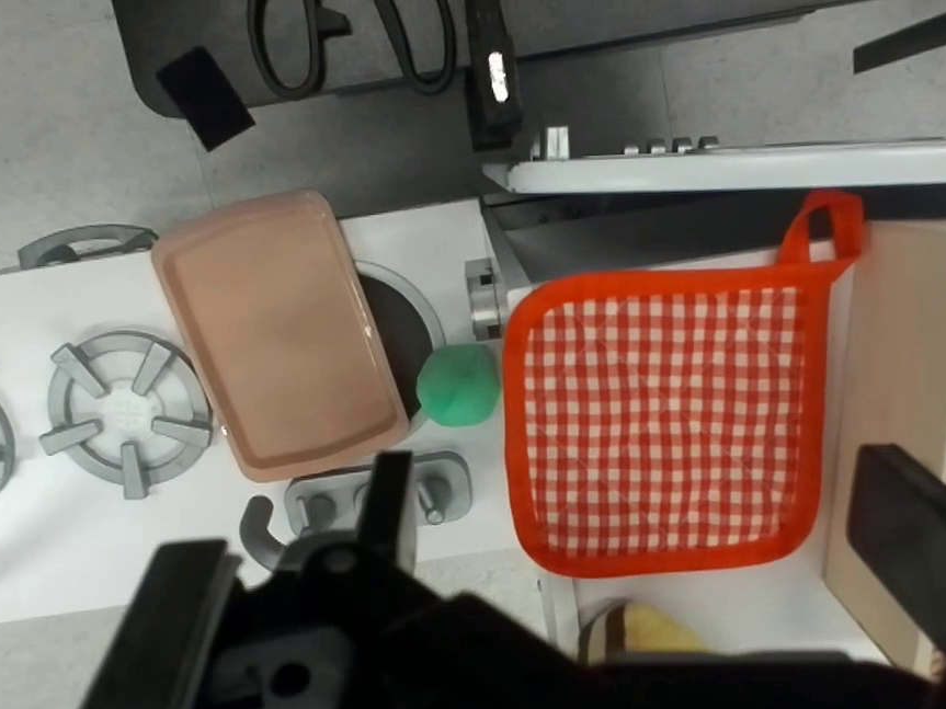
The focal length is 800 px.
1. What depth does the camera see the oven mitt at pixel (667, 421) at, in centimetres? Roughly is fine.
27 centimetres
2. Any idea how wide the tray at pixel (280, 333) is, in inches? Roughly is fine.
6 inches
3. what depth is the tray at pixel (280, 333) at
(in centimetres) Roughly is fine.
65 centimetres
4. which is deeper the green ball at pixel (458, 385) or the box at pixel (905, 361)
the green ball
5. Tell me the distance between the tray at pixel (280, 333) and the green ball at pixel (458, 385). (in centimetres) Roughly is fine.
16 centimetres
